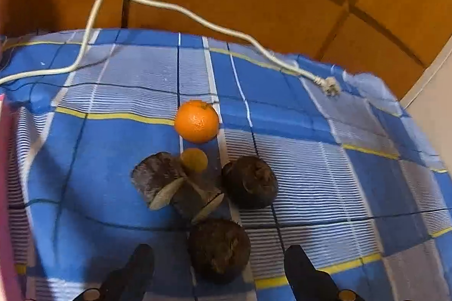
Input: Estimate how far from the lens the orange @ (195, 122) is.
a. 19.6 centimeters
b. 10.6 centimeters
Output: a
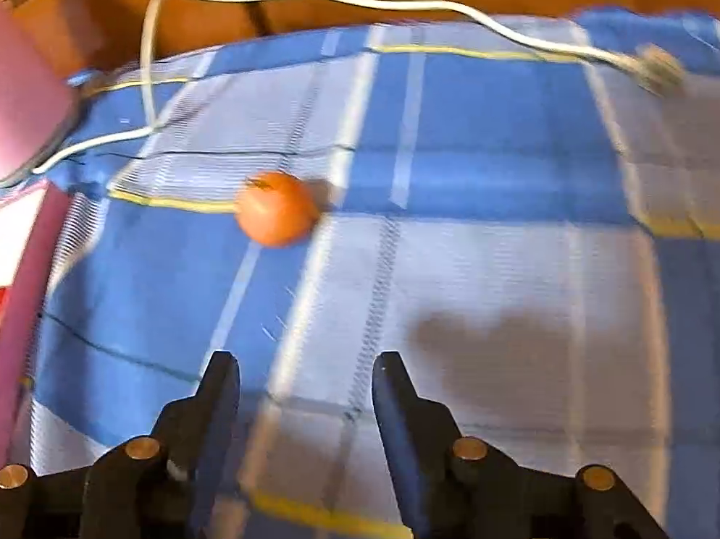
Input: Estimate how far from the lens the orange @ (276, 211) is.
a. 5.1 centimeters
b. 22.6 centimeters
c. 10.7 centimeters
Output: b
